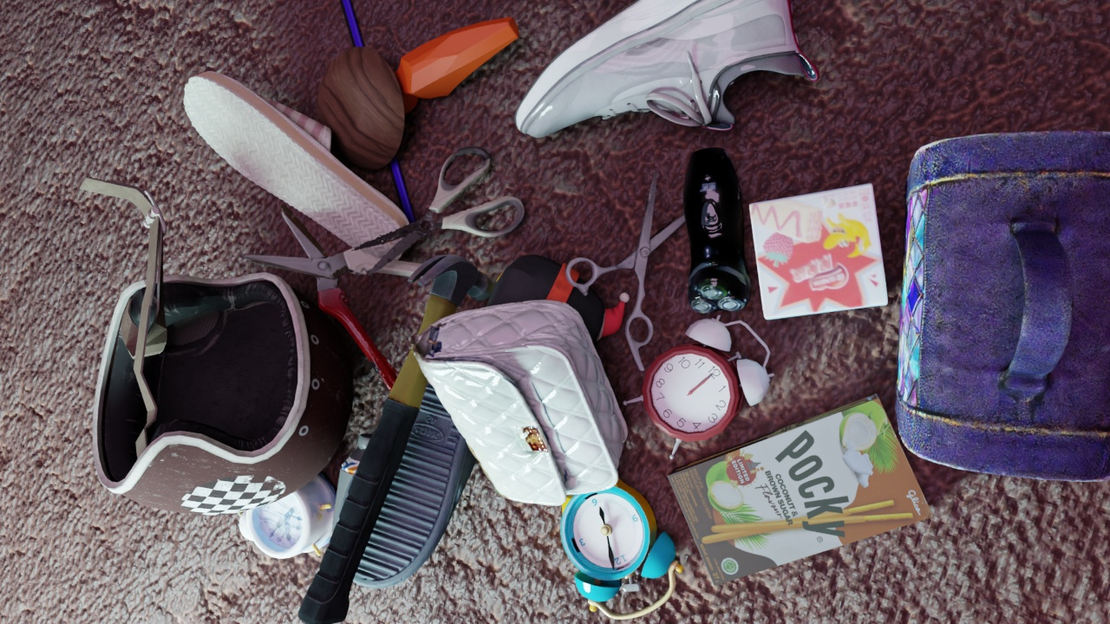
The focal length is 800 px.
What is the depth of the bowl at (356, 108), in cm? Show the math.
Edge pixels: (362, 47), (362, 168)
Real span across the line of sight: about 11.9 cm
Span in pixels = 168 - 47 = 121 px
Depth = focal length * real span / span in pixels = 800 * 11.9 / 121 = 78.7 cm
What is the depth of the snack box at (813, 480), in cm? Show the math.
Edge pixels: (691, 533), (906, 455)
Real span across the line of sight: about 19.3 cm
Span in pixels = sqrt((906 - 691)^2 + (533 - 455)^2) = 229 px
Depth = focal length * real span / span in pixels = 800 * 19.3 / 229 = 67.4 cm
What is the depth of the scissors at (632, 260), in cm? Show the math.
Edge pixels: (657, 178), (564, 275)
Real span across the line of sight: about 11.7 cm
Span in pixels = sqrt((657 - 564)^2 + (275 - 178)^2) = 134 px
Depth = focal length * real span / span in pixels = 800 * 11.7 / 134 = 69.9 cm
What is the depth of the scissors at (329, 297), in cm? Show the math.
Edge pixels: (245, 254), (392, 388)
Real span across the line of sight: about 18.5 cm
Span in pixels = sqrt((392 - 245)^2 + (388 - 254)^2) = 199 px
Depth = focal length * real span / span in pixels = 800 * 18.5 / 199 = 74.4 cm
